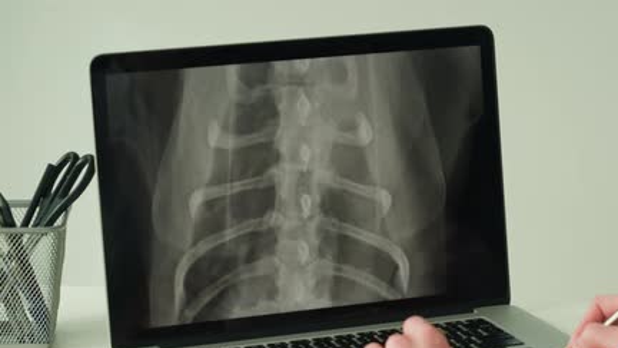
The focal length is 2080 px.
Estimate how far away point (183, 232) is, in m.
1.671
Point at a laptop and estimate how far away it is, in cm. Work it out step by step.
Location: (305, 224)
Edges: (108, 249), (502, 194)
Size in the image = sqrt((502 - 108)^2 + (249 - 194)^2) = 398 px
Physical size: about 32.6 cm
Depth = focal length * physical size / size in the image = 2080 * 32.6 / 398 = 170.4 cm
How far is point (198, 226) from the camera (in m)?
1.677
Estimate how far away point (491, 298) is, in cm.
178.5
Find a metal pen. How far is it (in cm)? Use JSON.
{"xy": [615, 317], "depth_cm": 164.6}
